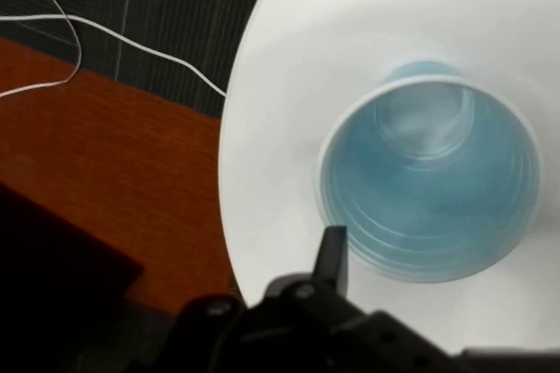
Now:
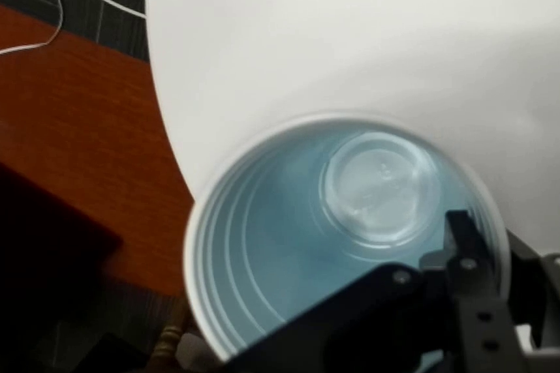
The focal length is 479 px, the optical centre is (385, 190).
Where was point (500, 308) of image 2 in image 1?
on the gripper
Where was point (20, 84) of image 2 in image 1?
[40, 120]
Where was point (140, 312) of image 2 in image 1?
[161, 333]
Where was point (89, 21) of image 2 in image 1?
[108, 59]
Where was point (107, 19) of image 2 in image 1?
[125, 58]
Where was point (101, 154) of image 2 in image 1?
[121, 186]
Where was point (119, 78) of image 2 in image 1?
[138, 114]
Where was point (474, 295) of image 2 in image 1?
on the gripper
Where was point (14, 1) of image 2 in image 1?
[32, 41]
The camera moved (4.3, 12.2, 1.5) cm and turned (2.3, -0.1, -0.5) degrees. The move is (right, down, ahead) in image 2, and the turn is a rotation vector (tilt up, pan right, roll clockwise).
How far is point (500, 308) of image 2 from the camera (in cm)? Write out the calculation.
Match in image 1: it moves with the camera, so can't triangulate
Depth by eye ≈ 10.0 cm
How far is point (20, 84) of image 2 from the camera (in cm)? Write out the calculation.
Match in image 1: (40, 120)
Lens distortion: small
Corrected for the turn = (40, 120) rotated by (-2.3, 0.1, 0.5) degrees = (44, 137)
Disparity in y = 137 − 84 = 53 px
Pixels from centre = 137 − 190 = -53 px
Depth = (focal length × move down − pixels from centre × move ahead) / disparity = (479 × 12.2 − (-53) × 1.5) / 53 = (5843.8 − (-79.5)) / 53 = 5923.3 / 53 = 111.8 cm
